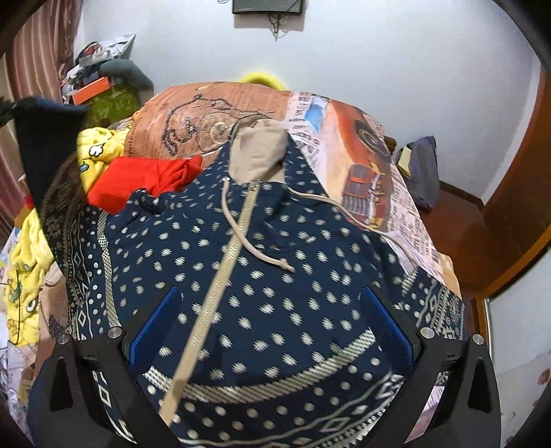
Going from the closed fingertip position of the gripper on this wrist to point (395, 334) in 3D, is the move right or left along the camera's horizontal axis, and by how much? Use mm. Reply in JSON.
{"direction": "right", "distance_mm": 51}

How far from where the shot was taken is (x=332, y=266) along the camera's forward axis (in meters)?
0.236

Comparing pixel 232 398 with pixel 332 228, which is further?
pixel 332 228

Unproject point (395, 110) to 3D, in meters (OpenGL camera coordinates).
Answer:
(0.812, 0.754, -1.027)

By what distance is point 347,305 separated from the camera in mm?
211

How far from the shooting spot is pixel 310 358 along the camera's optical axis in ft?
0.561

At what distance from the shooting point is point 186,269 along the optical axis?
0.741 feet

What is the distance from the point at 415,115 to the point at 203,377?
158.4cm

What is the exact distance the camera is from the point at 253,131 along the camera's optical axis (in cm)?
32.6

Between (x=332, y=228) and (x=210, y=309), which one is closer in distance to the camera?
(x=210, y=309)

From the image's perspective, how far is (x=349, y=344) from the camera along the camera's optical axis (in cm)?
18.1

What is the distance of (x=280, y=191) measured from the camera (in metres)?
0.260

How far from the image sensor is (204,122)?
0.484 meters

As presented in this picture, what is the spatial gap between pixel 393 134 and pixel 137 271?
1.539 m

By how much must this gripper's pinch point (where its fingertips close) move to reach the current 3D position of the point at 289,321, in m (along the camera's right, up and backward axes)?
(0.019, -0.056, -0.065)

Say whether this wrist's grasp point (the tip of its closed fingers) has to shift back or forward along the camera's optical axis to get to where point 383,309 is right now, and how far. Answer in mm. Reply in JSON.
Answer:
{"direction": "back", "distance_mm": 47}

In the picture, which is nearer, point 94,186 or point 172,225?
point 172,225

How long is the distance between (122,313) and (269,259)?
18.1cm

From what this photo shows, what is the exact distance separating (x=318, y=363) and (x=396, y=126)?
1.478 m

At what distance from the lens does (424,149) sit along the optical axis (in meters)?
0.998

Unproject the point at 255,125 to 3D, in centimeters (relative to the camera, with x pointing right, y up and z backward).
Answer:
(-2.7, 20.9, -39.9)

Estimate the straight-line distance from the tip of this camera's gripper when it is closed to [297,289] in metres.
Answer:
0.097

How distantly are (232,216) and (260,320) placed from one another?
0.131 m

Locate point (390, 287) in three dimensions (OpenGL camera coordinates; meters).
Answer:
(0.143, -0.070, -0.214)

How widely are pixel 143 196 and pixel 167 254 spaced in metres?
0.120

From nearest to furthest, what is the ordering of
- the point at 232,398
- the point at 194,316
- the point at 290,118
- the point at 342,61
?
the point at 232,398, the point at 194,316, the point at 290,118, the point at 342,61

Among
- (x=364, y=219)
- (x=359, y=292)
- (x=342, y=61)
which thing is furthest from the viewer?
(x=342, y=61)
